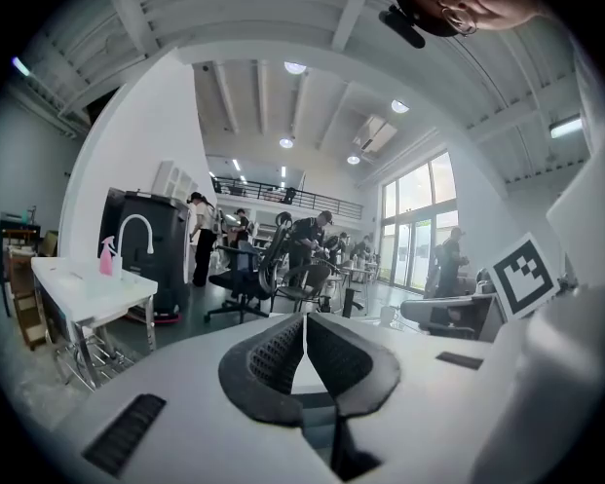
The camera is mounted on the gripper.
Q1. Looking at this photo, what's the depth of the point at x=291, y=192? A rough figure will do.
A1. Around 638 cm.

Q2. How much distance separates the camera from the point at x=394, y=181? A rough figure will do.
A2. Around 527 cm.

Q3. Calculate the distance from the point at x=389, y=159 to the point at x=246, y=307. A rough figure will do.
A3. Around 632 cm.

